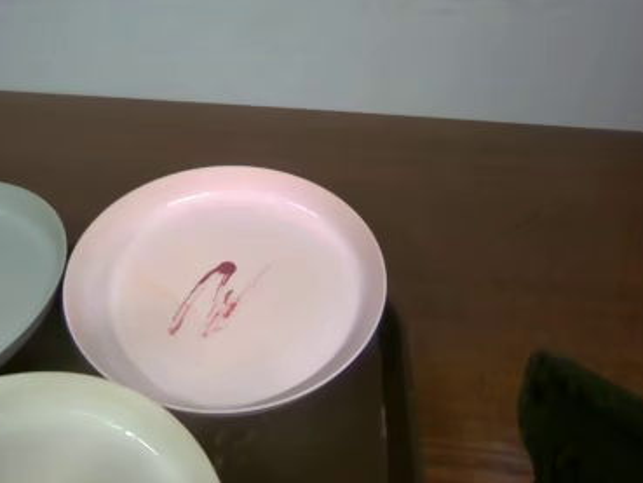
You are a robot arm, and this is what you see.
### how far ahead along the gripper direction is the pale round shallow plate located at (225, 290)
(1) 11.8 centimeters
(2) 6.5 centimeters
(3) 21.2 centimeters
3

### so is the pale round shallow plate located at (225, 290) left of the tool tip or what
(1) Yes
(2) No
1

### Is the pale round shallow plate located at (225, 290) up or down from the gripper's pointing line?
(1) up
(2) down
2

